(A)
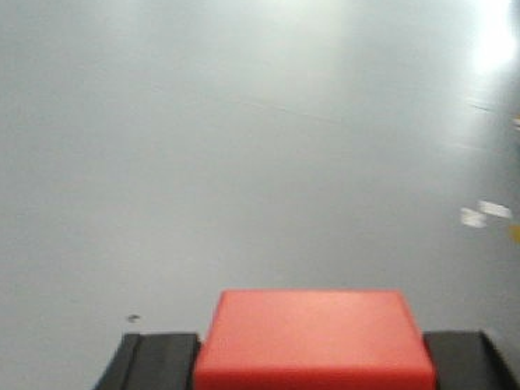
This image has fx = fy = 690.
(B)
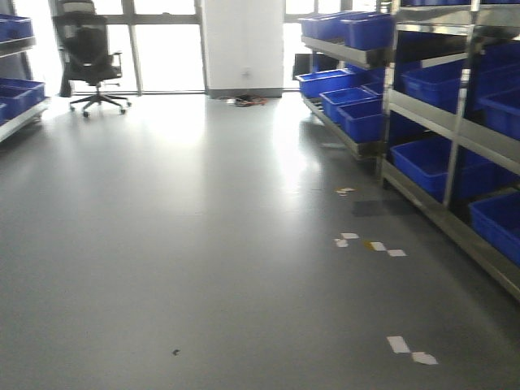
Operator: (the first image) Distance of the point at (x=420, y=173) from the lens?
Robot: Roughly 1.89 m
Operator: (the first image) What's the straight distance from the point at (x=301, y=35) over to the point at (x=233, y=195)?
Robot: Roughly 0.98 m
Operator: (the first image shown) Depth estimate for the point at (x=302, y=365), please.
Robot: Roughly 0.10 m
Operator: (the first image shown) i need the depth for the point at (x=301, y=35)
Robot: Roughly 2.52 m
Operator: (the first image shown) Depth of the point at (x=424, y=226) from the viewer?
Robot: Roughly 1.71 m
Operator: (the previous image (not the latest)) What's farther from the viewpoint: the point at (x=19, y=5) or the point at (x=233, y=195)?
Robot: The point at (x=19, y=5)
